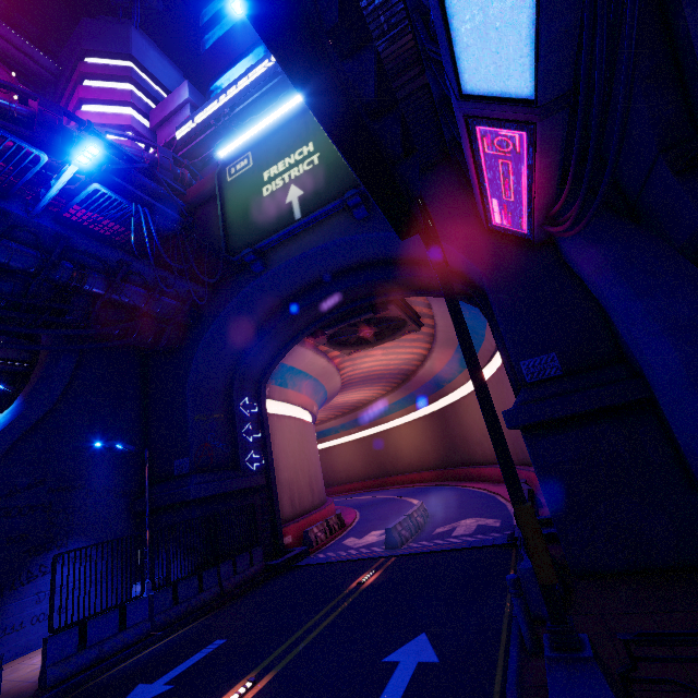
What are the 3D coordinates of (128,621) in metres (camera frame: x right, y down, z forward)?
(-6.33, 7.80, 10.00)

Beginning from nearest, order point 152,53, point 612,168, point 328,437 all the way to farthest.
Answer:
point 612,168, point 152,53, point 328,437

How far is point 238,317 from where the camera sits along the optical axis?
1666cm

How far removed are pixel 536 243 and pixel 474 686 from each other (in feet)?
33.5

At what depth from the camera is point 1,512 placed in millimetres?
11453

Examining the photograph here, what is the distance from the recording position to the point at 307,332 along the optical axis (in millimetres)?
19312

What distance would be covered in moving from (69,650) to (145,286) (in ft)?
37.5

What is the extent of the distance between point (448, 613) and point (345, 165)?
47.3ft

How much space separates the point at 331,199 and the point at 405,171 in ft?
34.9

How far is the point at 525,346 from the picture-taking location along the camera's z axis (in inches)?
390

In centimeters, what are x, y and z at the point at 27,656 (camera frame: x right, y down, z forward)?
(-990, 946, 1076)

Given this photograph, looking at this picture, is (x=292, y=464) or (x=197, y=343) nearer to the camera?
(x=197, y=343)

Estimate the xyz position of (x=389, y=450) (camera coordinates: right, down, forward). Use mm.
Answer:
(5782, 14418, 49344)

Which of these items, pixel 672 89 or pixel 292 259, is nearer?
pixel 672 89

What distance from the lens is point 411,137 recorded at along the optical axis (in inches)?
134

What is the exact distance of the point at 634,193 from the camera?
9.01 m

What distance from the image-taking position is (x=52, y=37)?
3319cm

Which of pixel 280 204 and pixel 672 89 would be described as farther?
pixel 280 204

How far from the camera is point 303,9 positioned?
1.79m

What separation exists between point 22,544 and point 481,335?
22.7 m

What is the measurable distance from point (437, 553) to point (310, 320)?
12184mm

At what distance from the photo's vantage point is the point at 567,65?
5.29 metres

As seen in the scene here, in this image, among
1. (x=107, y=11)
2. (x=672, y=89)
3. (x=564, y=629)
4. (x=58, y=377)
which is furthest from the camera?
(x=107, y=11)
